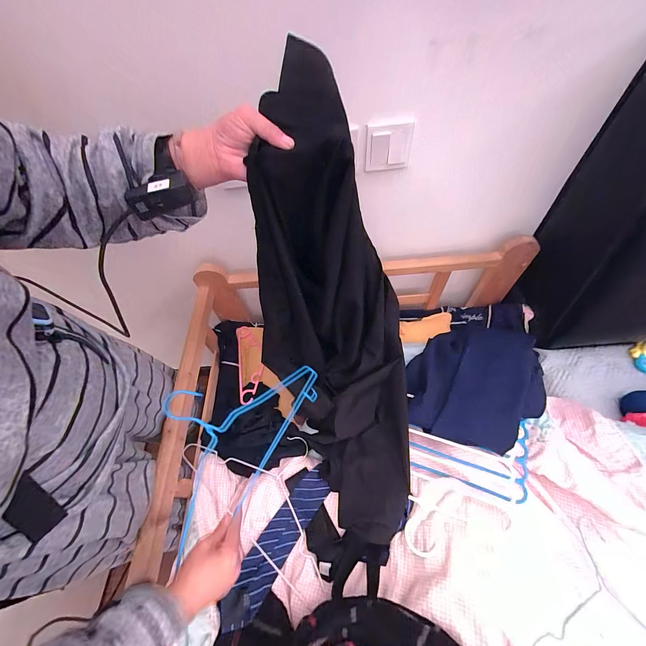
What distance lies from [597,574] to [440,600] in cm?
27.8

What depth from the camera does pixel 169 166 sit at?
0.326 m

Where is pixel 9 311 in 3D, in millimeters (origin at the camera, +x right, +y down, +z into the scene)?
(-264, -10, 238)

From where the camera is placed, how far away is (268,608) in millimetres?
490

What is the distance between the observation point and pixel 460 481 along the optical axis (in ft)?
1.918

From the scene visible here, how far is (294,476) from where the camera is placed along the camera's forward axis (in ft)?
2.010

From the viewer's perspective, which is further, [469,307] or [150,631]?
[469,307]

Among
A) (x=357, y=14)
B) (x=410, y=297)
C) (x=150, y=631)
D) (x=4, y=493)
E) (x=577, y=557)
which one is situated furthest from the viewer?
(x=410, y=297)

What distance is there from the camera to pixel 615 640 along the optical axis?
0.413 meters

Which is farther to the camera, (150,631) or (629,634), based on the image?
(629,634)

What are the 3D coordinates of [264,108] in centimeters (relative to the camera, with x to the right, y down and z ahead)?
(-6.6, -24.0, 31.6)

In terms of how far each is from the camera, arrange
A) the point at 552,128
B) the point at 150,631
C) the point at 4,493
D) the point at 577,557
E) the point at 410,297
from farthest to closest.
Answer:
the point at 410,297 > the point at 552,128 > the point at 577,557 > the point at 150,631 > the point at 4,493

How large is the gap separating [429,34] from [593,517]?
851 mm

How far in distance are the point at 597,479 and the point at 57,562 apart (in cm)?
88.9

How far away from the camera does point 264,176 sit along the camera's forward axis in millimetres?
350

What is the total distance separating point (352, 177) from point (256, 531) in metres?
0.660

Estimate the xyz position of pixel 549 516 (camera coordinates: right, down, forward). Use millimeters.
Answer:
(434, 371, 542)

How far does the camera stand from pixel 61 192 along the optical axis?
28.5 centimetres

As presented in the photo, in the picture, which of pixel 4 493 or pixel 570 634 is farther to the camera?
pixel 570 634

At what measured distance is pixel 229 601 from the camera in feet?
1.649

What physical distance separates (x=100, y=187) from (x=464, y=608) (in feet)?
2.435

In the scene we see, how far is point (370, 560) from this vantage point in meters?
0.512

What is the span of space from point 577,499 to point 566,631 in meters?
0.238
